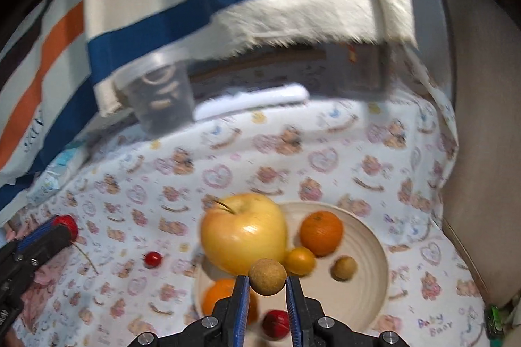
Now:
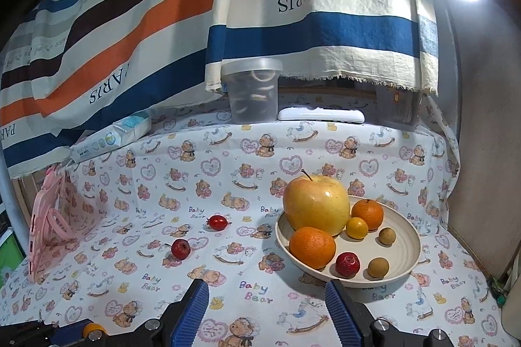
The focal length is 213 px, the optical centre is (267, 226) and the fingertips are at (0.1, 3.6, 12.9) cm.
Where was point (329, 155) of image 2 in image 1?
[262, 155]
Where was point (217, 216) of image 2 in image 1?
[150, 251]
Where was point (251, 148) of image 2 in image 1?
[167, 168]
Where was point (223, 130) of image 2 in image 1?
[134, 155]
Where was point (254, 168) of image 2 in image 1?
[178, 189]
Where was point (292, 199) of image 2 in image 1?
[207, 240]
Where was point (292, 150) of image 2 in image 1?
[214, 159]
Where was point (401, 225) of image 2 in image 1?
[369, 242]
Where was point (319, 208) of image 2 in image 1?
[240, 249]
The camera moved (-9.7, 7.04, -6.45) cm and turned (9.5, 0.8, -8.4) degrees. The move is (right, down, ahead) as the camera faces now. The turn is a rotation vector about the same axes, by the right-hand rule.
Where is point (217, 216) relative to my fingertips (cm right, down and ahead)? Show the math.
Match in image 1: (150, 251)
Lens distortion: too large to triangulate
Depth by eye ≈ 31.7 cm
Right of the camera ≈ -7.6 cm
Down from the camera ≈ -1.6 cm
Offset = (right, down, depth) − fingertips = (-7.6, -1.6, 31.7) − (0.1, 3.6, 12.9) = (-7.7, -5.2, 18.8) cm
Between the fingers? no
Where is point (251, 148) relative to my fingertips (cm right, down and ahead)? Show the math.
Match in image 1: (167, 168)
Lens distortion: too large to triangulate
Depth by eye ≈ 32.0 cm
Right of the camera ≈ -2.5 cm
Down from the camera ≈ -12.2 cm
Offset = (right, down, depth) − fingertips = (-2.5, -12.2, 32.0) − (0.1, 3.6, 12.9) = (-2.6, -15.8, 19.1) cm
Between the fingers? no
